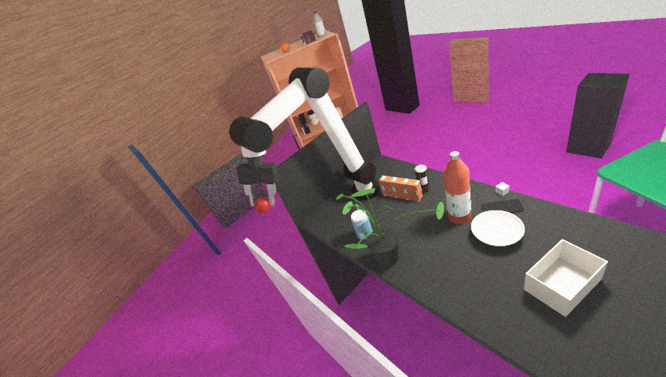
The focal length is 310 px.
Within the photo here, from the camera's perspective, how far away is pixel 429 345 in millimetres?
1628

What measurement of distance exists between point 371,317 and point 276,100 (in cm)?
138.0

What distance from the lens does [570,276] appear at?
95.6 centimetres

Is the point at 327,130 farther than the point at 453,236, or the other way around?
the point at 327,130

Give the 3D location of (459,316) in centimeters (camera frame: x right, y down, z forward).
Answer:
(39.2, 39.9, 96.8)

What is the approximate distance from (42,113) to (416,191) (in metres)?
2.475

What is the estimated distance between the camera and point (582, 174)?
2177 millimetres

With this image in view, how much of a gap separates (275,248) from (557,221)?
1950 mm

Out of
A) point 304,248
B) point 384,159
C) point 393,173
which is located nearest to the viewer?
point 393,173

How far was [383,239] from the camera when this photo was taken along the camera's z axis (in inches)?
45.37

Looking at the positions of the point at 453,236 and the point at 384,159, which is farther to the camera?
the point at 384,159

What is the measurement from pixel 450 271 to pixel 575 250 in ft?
1.216

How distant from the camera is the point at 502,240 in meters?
1.122

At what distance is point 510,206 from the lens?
4.000 feet

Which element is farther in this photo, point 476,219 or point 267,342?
point 267,342

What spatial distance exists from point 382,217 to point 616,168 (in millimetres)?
1233

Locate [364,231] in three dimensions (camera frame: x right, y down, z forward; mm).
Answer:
(128, 177, 1288)

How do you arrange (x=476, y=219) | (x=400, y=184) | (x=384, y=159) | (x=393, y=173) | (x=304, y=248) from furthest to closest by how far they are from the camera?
(x=304, y=248), (x=384, y=159), (x=393, y=173), (x=400, y=184), (x=476, y=219)

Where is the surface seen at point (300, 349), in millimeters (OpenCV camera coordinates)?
(-191, 941, 1824)

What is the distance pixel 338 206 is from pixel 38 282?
218.4cm

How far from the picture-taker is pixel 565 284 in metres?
0.943

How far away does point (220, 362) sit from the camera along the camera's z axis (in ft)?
6.278

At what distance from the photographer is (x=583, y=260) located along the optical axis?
942mm
